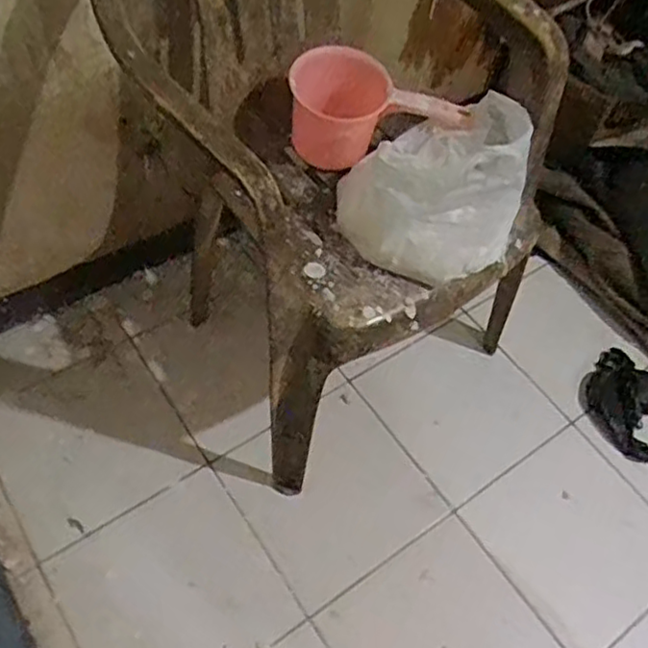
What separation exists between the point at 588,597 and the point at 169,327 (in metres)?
0.915

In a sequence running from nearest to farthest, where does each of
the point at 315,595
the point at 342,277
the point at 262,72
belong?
the point at 342,277
the point at 262,72
the point at 315,595

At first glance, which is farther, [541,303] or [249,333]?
[541,303]

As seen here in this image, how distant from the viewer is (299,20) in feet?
3.350

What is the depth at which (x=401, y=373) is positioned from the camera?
1.296 m

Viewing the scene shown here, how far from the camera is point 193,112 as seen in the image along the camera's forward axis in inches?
29.69

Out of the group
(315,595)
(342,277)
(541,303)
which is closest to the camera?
(342,277)

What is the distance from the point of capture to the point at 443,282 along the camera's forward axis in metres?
0.900

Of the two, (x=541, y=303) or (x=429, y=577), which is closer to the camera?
(x=429, y=577)

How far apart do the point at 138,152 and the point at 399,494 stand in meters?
0.753

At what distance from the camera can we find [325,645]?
103.3 centimetres

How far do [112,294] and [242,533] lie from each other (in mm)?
541

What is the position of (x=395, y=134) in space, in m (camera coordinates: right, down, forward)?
(0.109, -0.288, 1.016)

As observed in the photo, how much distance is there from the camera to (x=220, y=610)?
1059 millimetres

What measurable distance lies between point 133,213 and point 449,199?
641mm

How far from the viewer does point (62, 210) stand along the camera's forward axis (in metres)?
1.200

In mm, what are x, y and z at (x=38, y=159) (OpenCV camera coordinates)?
(-470, -272, 1104)

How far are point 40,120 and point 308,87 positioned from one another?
1.381 feet

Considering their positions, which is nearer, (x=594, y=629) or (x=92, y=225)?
(x=594, y=629)

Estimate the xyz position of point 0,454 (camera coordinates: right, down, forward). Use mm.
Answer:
(-560, 226, 1159)

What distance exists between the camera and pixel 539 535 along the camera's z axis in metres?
1.194

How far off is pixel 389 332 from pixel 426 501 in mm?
446

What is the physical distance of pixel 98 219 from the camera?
124.1 cm
